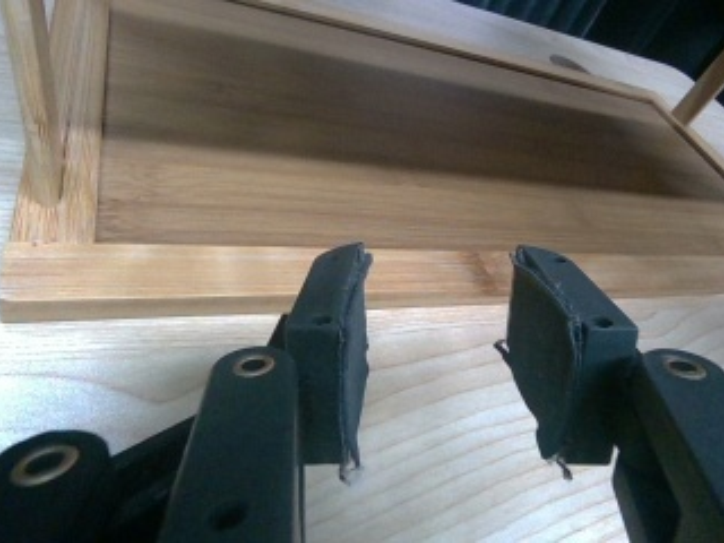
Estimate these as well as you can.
Question: Report the depth value at pixel <471, 492>.
Answer: 0.140 metres

Question: Tell me the distance from the viewpoint to pixel <589, 345>.
Answer: 0.072 metres

Question: Are the camera and pixel <66, 338> separated by more than 0.18 metres?
Answer: no

Question: From where this photo was taken, how far away is pixel <618, 358>?
Answer: 0.073 metres

Question: What's the z-distance of pixel <431, 424> from the camera?
Answer: 0.151 metres

Question: How far into the scene is pixel <408, 302>, counting from the camera?
Answer: 0.176 metres

